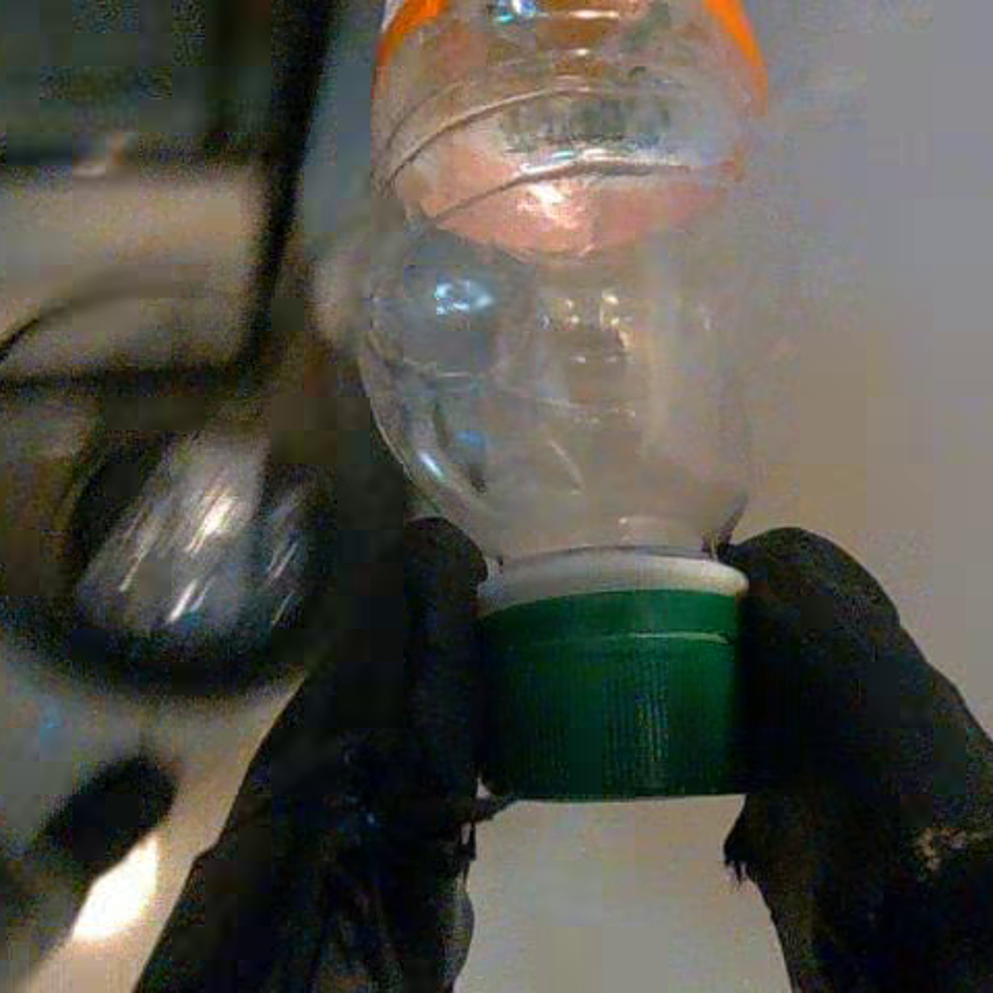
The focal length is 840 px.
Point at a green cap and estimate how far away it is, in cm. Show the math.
Position in the image: (611, 683)
Edge pixels: (487, 681), (735, 681)
Apparent size = 735 − 487 = 248 px
Actual size ≈ 2.3 cm
Distance from the camera = focal length × actual size ÷ apparent size = 840 × 2.3 ÷ 248 = 7.8 cm
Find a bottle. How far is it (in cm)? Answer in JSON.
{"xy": [557, 305], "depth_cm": 9.6}
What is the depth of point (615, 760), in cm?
7.3
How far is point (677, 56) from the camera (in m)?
0.101
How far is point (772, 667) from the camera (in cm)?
7.7
